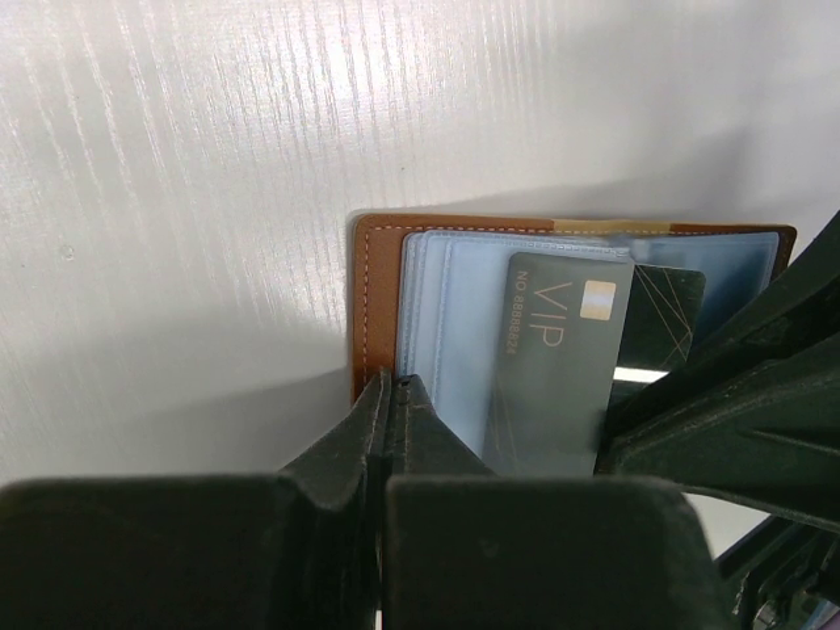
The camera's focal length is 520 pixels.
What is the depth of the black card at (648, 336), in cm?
15.3
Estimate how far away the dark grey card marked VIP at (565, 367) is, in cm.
14.7
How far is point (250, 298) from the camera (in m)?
0.127
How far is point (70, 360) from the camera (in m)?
0.111
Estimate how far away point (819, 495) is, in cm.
13.9
